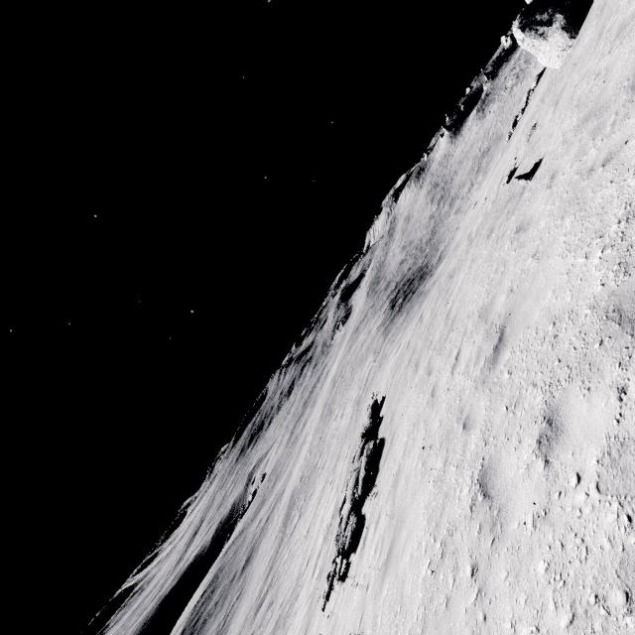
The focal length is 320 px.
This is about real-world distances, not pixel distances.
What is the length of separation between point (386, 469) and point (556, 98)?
42.8ft

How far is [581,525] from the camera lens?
2.13 meters

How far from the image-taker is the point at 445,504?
14.1ft

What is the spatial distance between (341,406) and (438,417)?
100 ft

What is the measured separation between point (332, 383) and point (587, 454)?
178 feet

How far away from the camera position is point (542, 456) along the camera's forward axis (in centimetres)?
284

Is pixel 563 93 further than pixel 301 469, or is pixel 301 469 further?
pixel 301 469

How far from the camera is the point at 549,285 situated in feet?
14.1

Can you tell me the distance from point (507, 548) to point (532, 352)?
2.18 m

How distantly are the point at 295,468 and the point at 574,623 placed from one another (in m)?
54.3

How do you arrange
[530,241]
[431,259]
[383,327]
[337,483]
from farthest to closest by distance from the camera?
[431,259] → [383,327] → [337,483] → [530,241]

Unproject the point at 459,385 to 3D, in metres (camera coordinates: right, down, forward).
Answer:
(2.70, 1.29, 6.03)

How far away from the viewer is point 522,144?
1433 cm

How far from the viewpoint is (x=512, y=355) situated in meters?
4.40

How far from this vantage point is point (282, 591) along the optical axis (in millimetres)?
23672

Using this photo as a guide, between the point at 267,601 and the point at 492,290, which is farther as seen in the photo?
the point at 267,601

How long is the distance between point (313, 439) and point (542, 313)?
148ft

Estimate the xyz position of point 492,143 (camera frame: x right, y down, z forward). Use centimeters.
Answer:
(2875, -2859, 5212)

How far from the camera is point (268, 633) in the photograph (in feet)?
70.6

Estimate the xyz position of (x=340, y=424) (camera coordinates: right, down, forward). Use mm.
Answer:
(2349, 10745, 31984)

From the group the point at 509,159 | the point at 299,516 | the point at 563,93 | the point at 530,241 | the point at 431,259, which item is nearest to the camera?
the point at 530,241

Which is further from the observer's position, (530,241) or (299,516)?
(299,516)

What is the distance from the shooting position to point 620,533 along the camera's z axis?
1.86 meters
